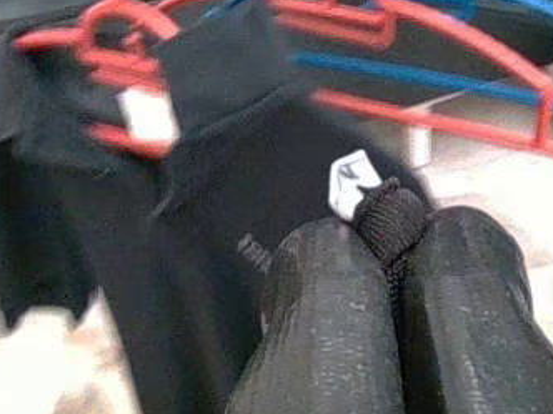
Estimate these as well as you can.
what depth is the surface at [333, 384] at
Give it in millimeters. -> 60 millimeters
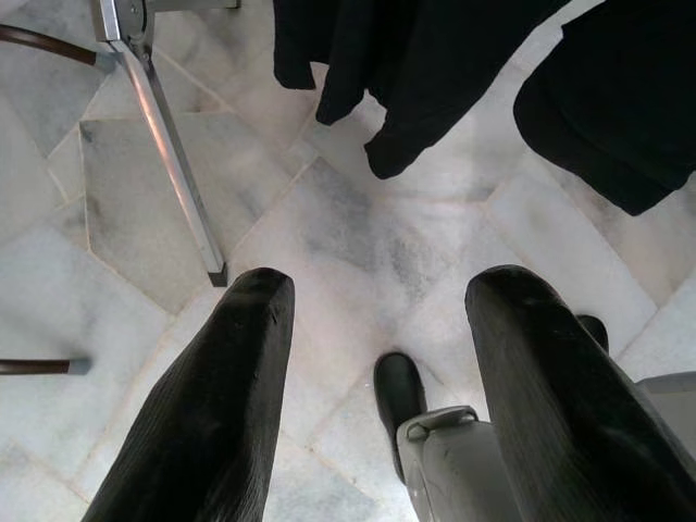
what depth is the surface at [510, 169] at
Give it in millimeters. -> 686 millimeters
